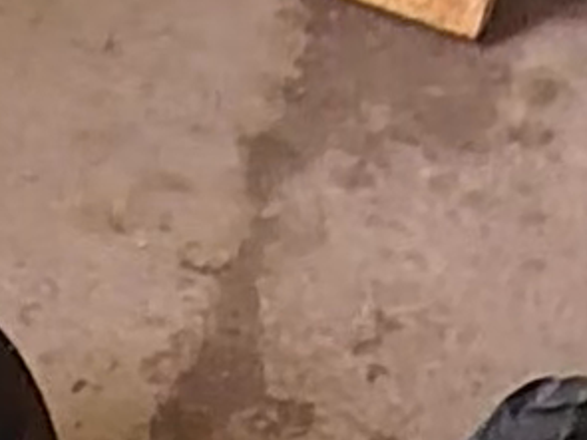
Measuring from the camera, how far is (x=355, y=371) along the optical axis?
725 millimetres

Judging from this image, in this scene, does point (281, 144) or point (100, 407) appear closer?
point (100, 407)

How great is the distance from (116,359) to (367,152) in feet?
0.680

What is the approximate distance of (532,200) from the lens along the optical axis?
807 millimetres

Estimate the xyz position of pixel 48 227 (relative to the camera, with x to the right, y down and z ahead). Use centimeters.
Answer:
(-13.9, 0.4, 77.0)

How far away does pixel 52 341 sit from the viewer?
2.355 feet

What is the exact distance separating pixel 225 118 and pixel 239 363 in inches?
6.98

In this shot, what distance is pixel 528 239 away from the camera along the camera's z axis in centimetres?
79.3

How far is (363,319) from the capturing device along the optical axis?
2.450 ft

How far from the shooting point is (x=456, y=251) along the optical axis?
77.9cm

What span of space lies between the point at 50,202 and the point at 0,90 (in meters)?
0.090

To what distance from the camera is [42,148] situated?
812 millimetres

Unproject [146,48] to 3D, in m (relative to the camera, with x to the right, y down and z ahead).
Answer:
(-0.092, -0.106, 0.860)

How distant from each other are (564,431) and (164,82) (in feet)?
1.196

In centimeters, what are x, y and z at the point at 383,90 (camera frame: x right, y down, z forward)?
(5.4, -7.9, 86.0)

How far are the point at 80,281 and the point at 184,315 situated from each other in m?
0.060

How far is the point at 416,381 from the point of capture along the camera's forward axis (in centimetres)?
72.8

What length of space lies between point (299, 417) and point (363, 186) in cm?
16.4

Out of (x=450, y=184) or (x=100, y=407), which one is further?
(x=450, y=184)

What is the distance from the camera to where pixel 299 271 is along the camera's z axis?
759mm
